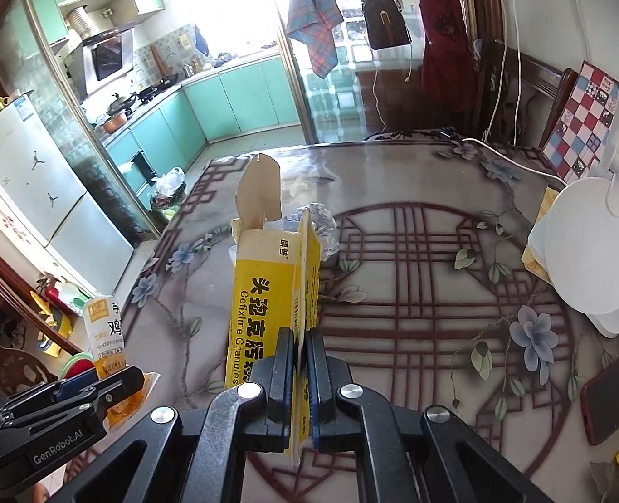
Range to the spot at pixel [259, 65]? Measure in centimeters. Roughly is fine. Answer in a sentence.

Along the camera's viewing axis, the spot at pixel [259, 65] is 202 cm out.

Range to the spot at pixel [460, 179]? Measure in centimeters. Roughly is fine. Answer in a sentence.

Along the camera's viewing axis, the spot at pixel [460, 179] is 42 cm out.

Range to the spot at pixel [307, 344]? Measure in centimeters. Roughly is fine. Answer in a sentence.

Along the camera's viewing axis, the spot at pixel [307, 344] is 11 cm out.

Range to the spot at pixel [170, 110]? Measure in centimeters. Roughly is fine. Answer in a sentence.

Along the camera's viewing axis, the spot at pixel [170, 110] is 207 cm out.

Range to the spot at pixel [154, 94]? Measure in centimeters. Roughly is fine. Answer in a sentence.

Along the camera's viewing axis, the spot at pixel [154, 94] is 206 cm out.

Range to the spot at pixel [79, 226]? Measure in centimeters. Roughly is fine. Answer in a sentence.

Along the camera's viewing axis, the spot at pixel [79, 226] is 128 cm out.

